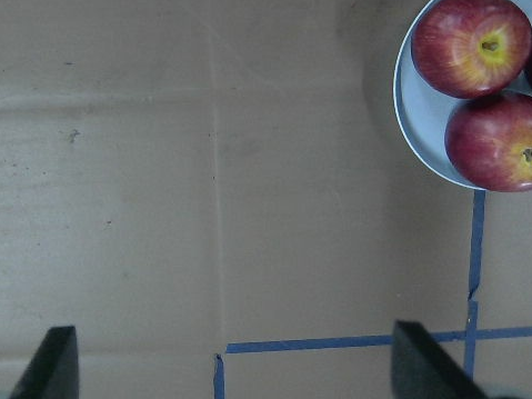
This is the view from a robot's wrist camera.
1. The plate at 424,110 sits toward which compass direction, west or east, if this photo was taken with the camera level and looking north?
East.
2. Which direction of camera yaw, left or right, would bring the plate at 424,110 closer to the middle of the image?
Right.
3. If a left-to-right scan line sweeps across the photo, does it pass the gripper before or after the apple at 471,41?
Before.
